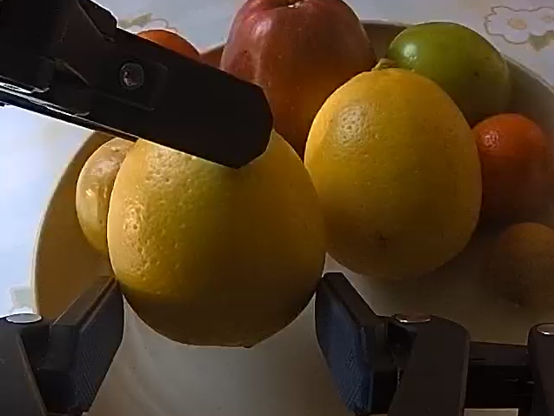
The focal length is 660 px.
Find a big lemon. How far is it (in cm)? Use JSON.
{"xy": [216, 256], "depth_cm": 12.2}
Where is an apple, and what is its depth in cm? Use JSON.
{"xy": [294, 40], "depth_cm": 22.2}
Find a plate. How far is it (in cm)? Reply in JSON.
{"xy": [173, 405], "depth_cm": 18.9}
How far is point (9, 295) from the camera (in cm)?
24.1
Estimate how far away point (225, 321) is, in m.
0.125
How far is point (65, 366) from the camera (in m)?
0.091
